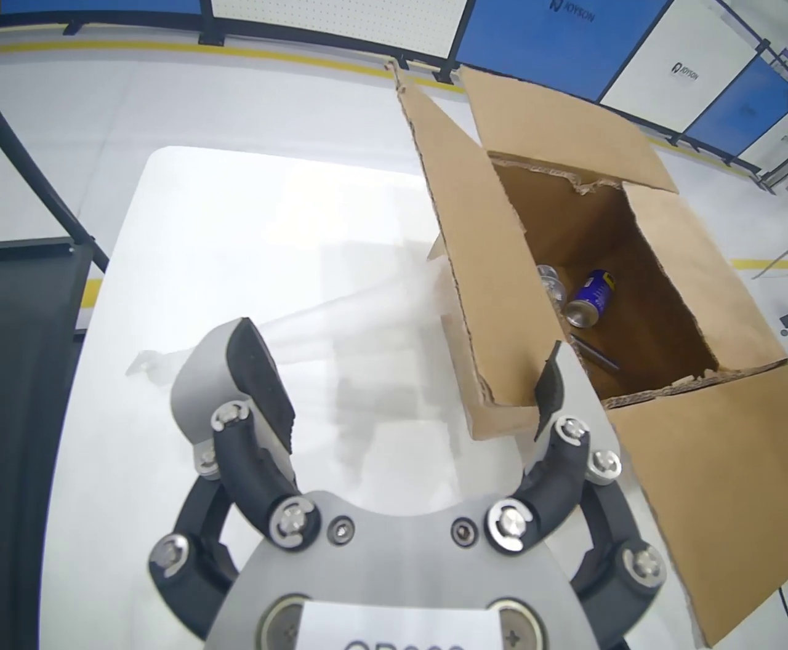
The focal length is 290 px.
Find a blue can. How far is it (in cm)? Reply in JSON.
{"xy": [592, 298], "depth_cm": 37.9}
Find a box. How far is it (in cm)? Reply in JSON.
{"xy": [562, 183], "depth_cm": 30.8}
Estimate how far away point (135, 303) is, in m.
0.275
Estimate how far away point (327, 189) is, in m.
0.413
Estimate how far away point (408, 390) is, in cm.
31.0
